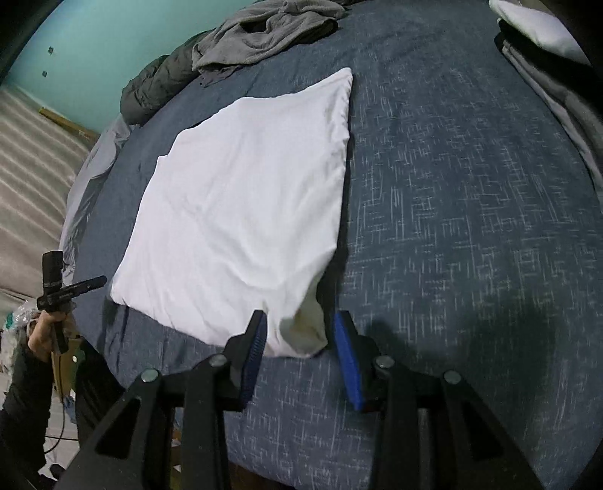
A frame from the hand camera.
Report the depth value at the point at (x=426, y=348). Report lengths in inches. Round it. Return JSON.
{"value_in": 5}

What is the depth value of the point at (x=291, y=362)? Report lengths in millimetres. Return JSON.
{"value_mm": 172}

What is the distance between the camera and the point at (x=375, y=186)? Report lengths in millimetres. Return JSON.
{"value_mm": 191}

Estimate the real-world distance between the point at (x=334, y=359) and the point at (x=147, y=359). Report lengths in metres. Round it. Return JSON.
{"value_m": 0.29}

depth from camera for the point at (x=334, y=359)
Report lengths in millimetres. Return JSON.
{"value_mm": 158}

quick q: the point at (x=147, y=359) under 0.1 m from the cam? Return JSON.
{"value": false}

